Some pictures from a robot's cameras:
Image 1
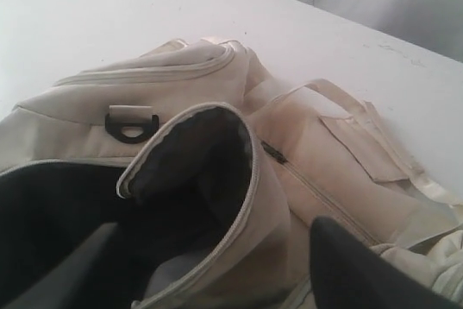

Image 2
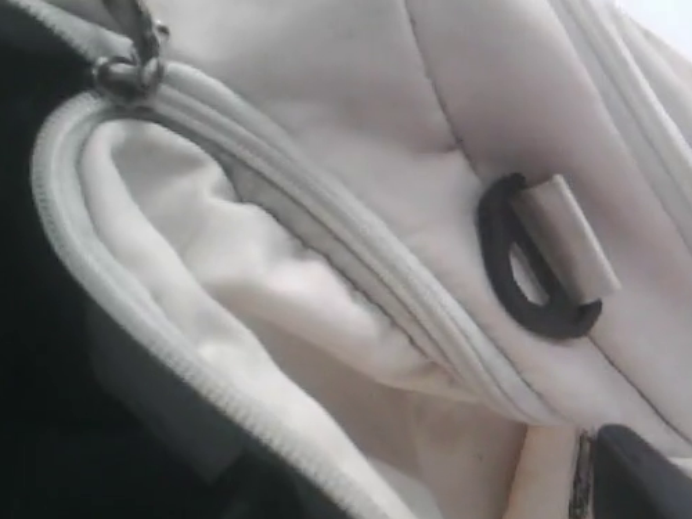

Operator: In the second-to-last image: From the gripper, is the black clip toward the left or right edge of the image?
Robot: left
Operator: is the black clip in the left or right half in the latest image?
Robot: right
